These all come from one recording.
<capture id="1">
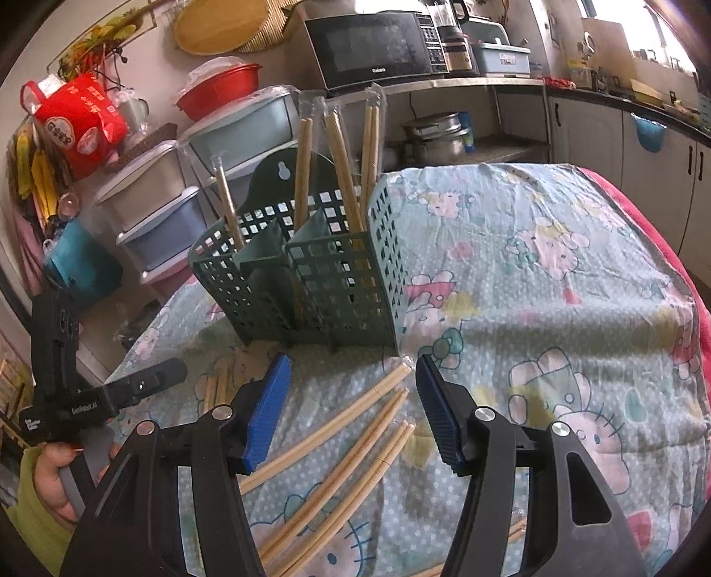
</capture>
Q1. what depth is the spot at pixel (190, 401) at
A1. Roughly 22.4cm

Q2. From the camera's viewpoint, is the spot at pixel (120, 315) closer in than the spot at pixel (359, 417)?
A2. No

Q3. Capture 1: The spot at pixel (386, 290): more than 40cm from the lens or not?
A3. No

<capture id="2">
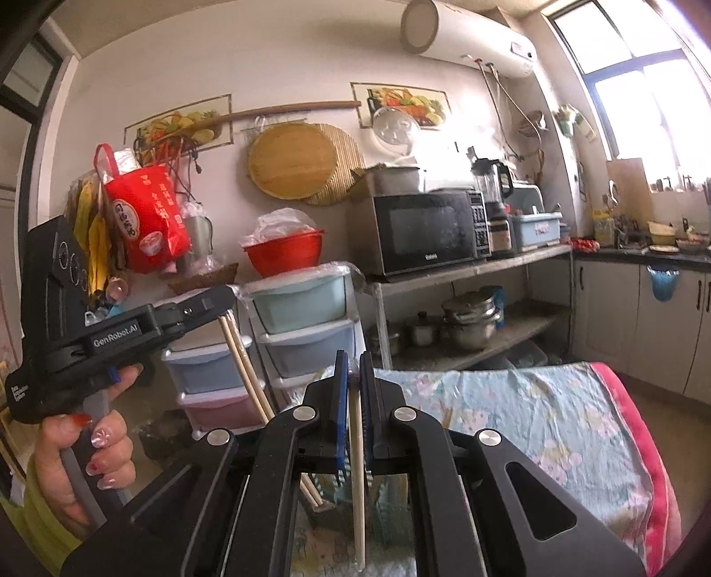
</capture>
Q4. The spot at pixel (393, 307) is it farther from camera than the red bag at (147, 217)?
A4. Yes

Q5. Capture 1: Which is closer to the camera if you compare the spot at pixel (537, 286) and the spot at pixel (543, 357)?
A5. The spot at pixel (543, 357)

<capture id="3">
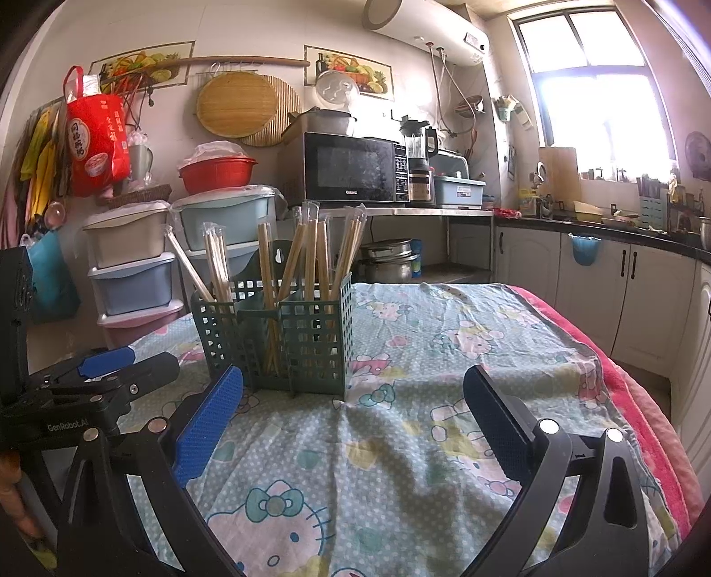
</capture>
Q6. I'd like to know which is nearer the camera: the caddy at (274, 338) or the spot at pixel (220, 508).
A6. The spot at pixel (220, 508)

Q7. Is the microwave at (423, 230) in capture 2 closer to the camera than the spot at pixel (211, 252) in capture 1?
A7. No

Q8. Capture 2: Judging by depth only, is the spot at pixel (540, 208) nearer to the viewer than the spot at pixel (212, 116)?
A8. No

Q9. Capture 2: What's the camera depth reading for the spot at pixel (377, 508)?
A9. Roughly 21.2cm

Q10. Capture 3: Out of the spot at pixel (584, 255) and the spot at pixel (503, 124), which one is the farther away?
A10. The spot at pixel (503, 124)

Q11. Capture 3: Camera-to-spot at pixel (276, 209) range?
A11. Roughly 88.5cm

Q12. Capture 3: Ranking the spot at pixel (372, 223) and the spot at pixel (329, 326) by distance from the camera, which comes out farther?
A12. The spot at pixel (372, 223)

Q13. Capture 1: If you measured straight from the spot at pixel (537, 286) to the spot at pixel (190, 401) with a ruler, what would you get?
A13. Roughly 35.6cm

